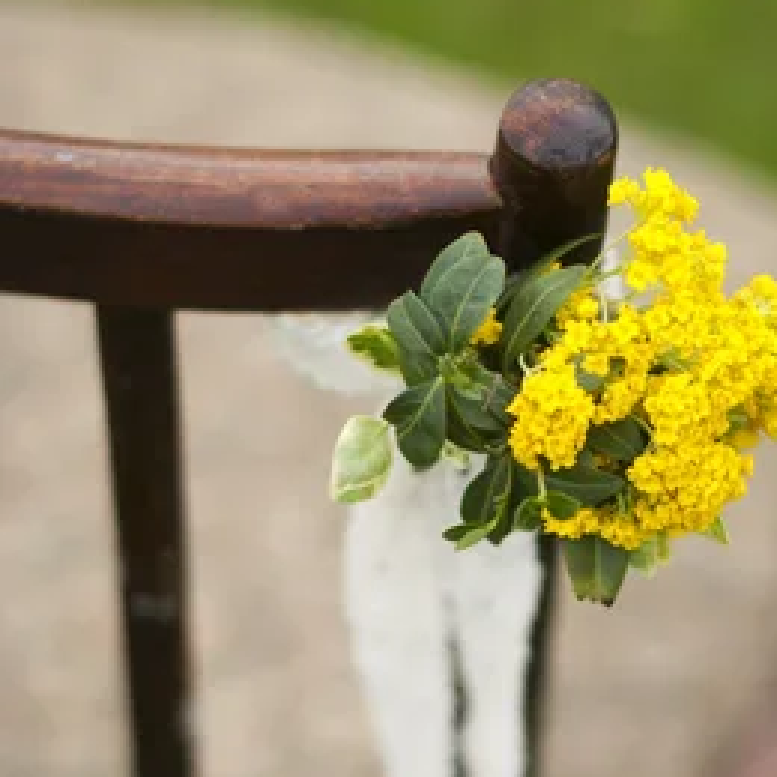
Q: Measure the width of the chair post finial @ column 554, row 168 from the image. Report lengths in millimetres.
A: About 31 mm across.
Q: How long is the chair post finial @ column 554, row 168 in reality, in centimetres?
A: around 4.5 cm
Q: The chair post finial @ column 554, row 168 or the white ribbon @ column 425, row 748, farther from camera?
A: Farther: the white ribbon
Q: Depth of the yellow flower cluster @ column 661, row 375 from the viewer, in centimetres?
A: Somewhere near 79.4 cm.
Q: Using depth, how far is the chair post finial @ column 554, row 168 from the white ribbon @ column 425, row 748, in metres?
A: 0.209 m or so.
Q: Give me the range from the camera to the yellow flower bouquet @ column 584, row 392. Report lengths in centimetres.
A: 78.8 cm, roughly.
